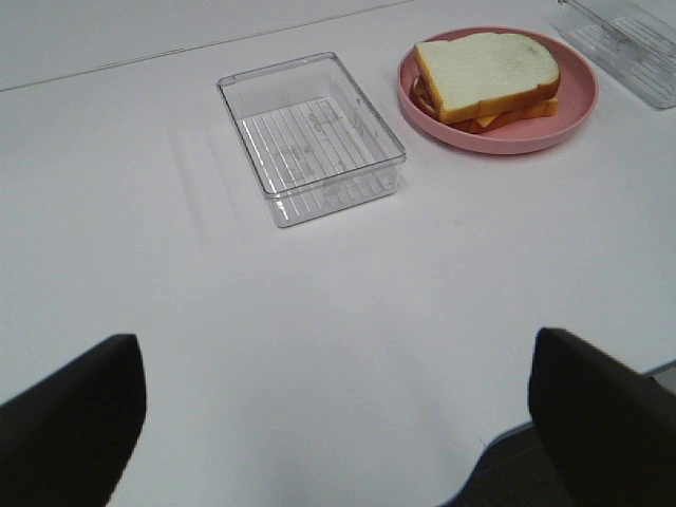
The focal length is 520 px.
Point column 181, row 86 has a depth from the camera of 63.0 cm.
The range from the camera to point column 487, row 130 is 54.4 cm.
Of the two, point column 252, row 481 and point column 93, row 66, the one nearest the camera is point column 252, row 481.
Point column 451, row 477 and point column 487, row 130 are 34.6 cm apart.
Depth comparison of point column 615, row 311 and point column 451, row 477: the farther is point column 615, row 311.
